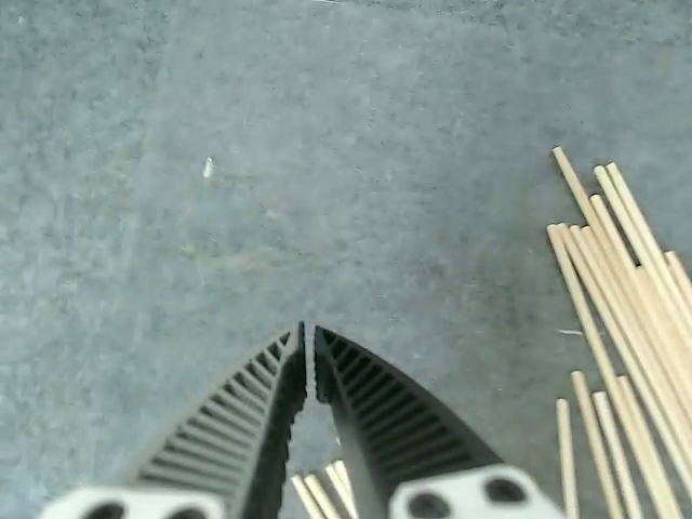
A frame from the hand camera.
Along the camera's viewing axis, point column 461, row 399 is 0.276 m out.
The range from the camera to point column 273, row 202 is 0.291 m.
The real-world distance between point column 57, row 88 and point column 515, row 38 is approximately 0.284 m.
The distance between the lens and point column 57, row 88 is 0.301 m.
Looking through the camera, point column 393, row 138 is about 0.296 m away.
In this image, the depth of point column 515, row 38 is roughly 0.305 m.
The estimated depth of point column 186, row 270 from the camera is 0.286 m.
